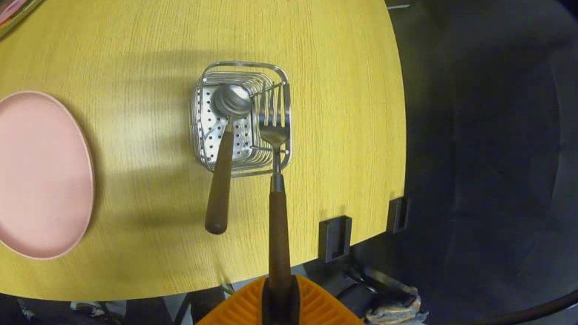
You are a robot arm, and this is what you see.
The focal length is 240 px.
Is the spot at pixel (454, 291) nearer the camera than the spot at pixel (348, 49) is? no
How long would a straight line from the spot at pixel (454, 291) to the spot at pixel (366, 62) be, in m? ~0.932 metres
How far is the spot at pixel (240, 220) from where the picture was taken, in m? ~0.307 metres
Is the spot at pixel (461, 253) out past 1 metre from the camera? no
How much distance lies between the spot at pixel (432, 120) and the spot at pixel (182, 208), point to point, in m? ~0.703 metres
Say the depth of the spot at pixel (432, 120). Measure in m. ~0.634 metres
Checking: how far is the spot at pixel (366, 62) from my camera right now, in m? ~0.394 metres
